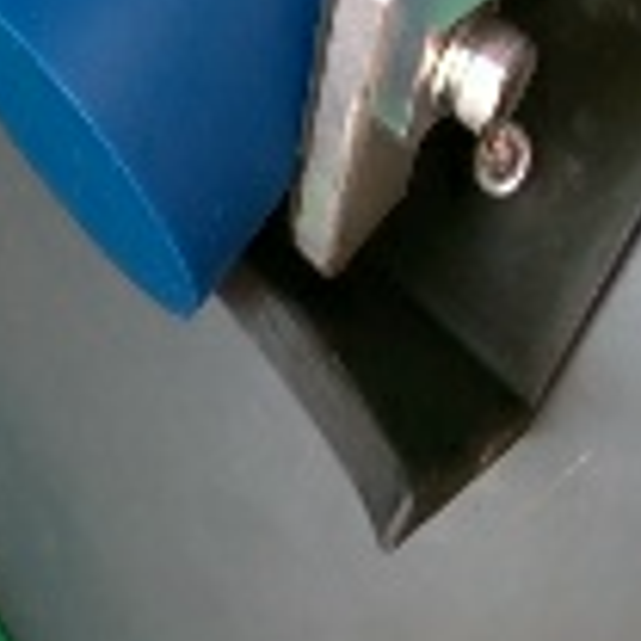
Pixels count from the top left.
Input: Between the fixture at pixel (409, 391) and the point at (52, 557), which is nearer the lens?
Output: fixture at pixel (409, 391)
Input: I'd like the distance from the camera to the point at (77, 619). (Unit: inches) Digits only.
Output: 8.9
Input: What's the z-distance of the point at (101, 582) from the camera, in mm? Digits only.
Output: 223
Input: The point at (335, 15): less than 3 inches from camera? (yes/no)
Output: No
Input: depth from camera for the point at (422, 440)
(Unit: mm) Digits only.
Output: 130
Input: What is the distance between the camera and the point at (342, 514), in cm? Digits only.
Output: 20.0
